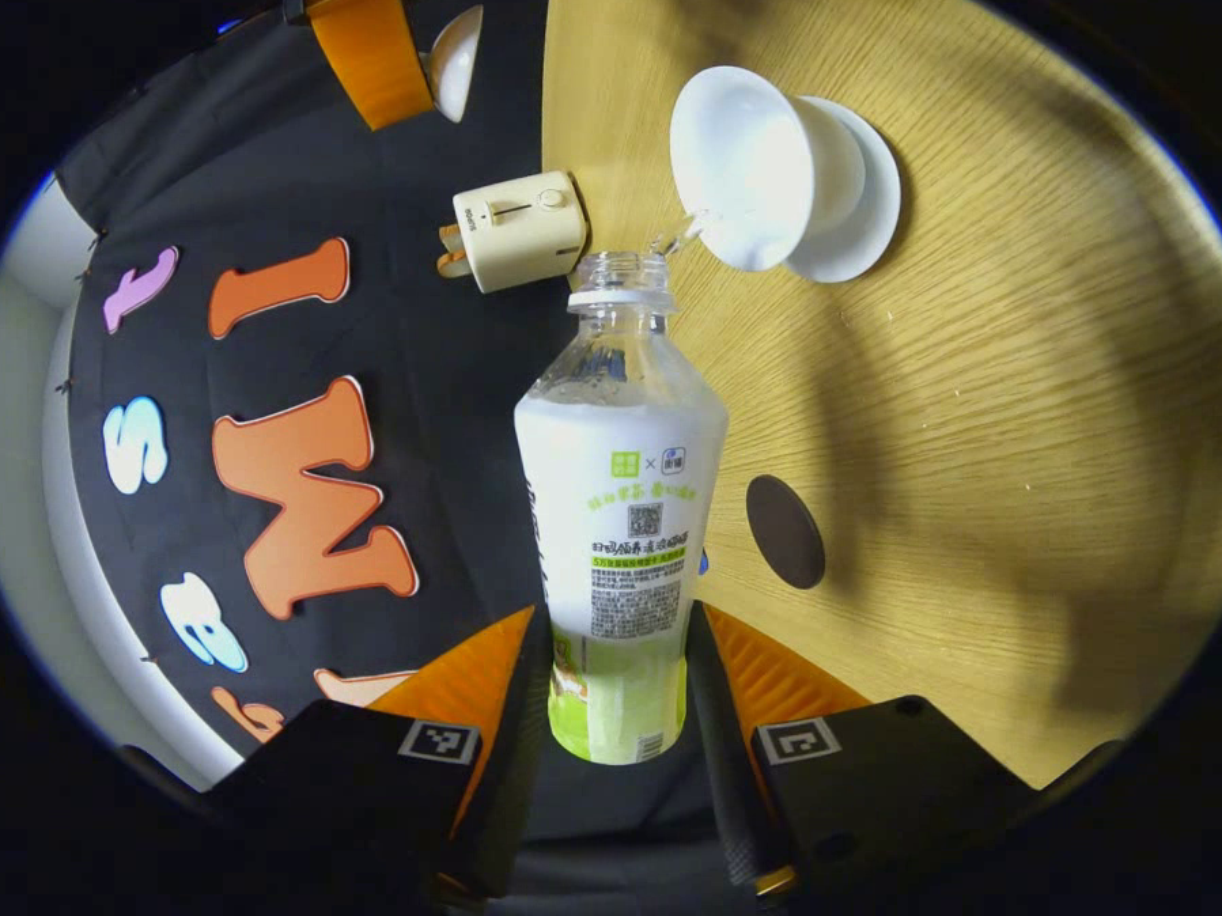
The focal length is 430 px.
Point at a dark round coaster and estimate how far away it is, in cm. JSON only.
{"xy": [780, 519], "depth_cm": 25.4}
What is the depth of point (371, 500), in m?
0.519
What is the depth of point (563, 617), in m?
0.109
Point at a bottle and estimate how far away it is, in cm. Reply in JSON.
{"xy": [623, 417], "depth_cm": 8.5}
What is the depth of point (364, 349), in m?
0.556
